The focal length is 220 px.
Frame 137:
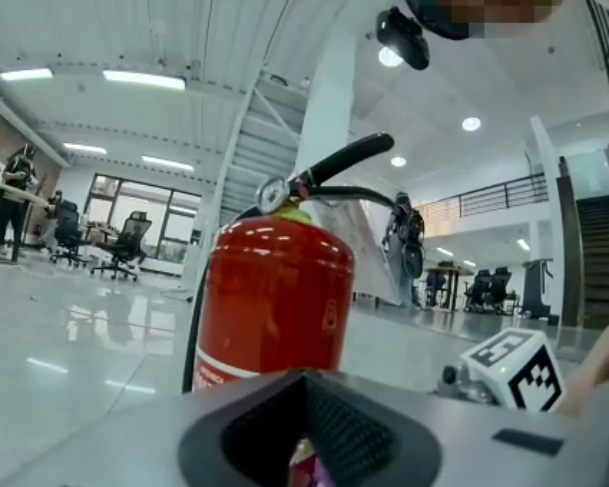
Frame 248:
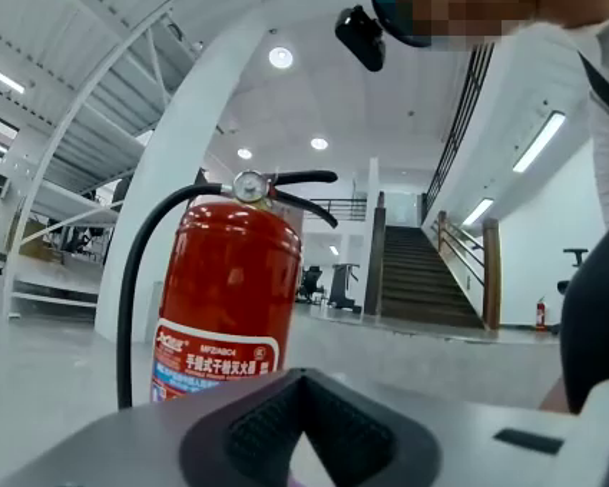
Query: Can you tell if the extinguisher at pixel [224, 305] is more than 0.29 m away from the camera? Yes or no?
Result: No
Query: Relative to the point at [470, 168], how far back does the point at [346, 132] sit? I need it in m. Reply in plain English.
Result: 3.57 m.
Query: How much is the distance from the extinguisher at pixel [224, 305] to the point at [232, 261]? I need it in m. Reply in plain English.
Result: The distance is about 0.03 m.
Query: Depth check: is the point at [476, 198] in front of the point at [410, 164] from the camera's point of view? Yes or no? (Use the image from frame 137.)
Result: Yes
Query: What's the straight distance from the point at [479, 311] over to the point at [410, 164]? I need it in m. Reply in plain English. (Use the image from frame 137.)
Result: I'd say 5.58 m.
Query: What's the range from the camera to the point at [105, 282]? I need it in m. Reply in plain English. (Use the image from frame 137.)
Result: Close to 1.92 m.
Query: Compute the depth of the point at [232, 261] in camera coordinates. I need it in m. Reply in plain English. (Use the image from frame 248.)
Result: It's 0.16 m away.
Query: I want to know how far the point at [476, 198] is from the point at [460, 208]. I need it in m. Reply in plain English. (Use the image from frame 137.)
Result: The distance is about 0.56 m.
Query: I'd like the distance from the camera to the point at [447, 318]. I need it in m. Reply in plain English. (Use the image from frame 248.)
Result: Around 2.08 m.
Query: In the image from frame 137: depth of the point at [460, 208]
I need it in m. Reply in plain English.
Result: Close to 5.71 m.
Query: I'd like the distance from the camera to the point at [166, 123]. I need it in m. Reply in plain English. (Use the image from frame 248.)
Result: 1.02 m or so.
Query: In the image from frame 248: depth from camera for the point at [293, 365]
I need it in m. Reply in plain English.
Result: Approximately 0.60 m.
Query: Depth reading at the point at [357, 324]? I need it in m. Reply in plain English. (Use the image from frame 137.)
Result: 0.75 m from the camera.
